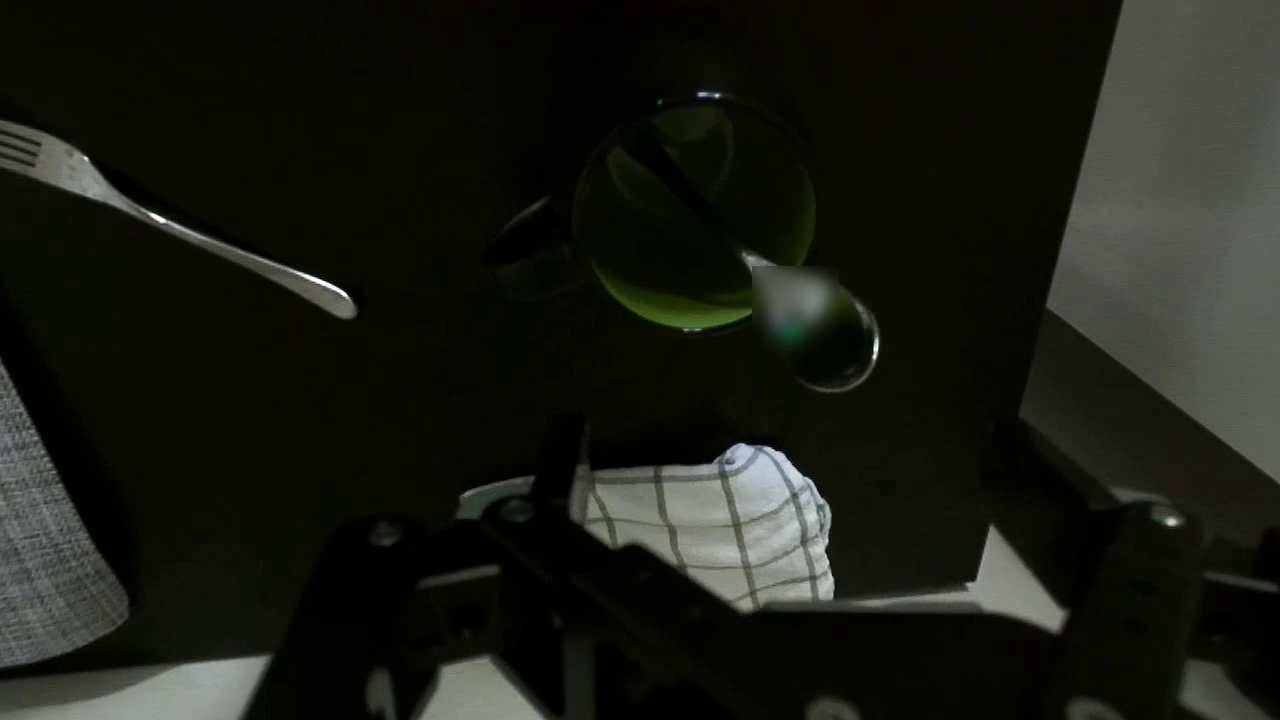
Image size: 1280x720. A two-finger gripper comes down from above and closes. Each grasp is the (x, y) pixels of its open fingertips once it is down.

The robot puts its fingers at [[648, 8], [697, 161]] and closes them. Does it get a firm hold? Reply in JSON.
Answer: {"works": true}

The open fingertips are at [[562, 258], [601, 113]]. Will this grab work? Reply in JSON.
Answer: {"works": false, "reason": "finger_hits_object"}

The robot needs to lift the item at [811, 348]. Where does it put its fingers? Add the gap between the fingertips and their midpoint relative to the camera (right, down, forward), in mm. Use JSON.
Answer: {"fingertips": [[705, 356], [906, 240]], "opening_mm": 75, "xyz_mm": [52, -21, 245]}

